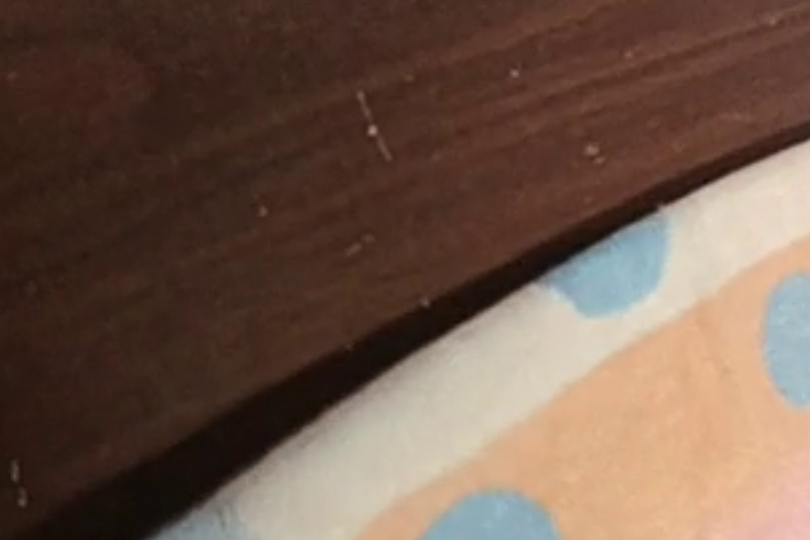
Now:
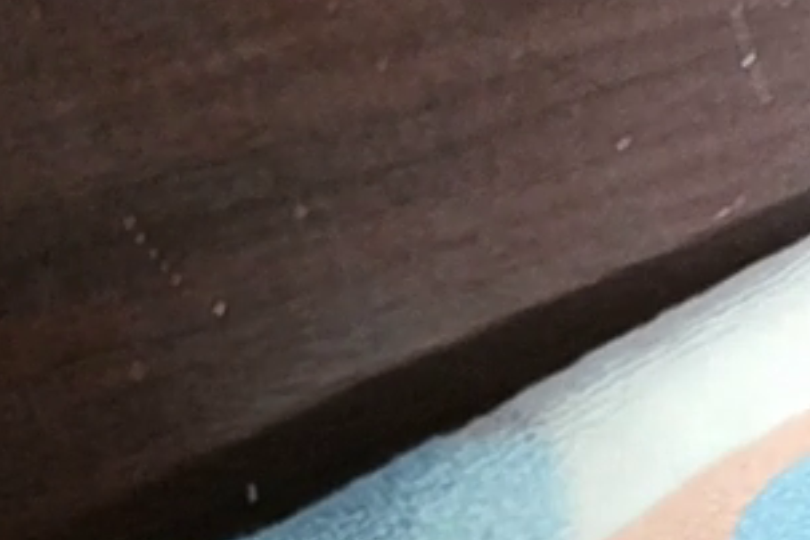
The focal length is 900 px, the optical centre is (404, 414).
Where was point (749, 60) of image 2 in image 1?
[374, 130]
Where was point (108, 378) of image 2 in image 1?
out of view
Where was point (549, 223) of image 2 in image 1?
[208, 275]
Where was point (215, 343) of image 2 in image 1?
out of view
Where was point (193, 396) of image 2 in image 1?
out of view
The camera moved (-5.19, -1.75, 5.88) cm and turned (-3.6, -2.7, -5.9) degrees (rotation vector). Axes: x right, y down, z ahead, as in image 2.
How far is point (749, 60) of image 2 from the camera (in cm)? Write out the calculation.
In image 1: (374, 130)
Lens distortion: too large to triangulate
Depth by eye ≈ 14.6 cm
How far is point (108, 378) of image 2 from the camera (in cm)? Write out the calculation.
In image 1: out of view, so can't triangulate
Depth by eye ≈ 11.1 cm
